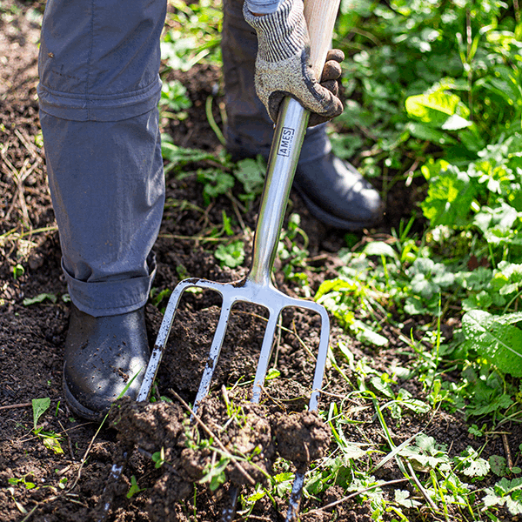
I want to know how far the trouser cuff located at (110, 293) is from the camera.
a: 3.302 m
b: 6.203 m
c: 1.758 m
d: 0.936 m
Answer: d
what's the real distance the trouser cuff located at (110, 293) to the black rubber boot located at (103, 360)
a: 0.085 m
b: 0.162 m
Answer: a
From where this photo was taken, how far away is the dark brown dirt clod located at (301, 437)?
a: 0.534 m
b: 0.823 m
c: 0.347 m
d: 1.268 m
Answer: b
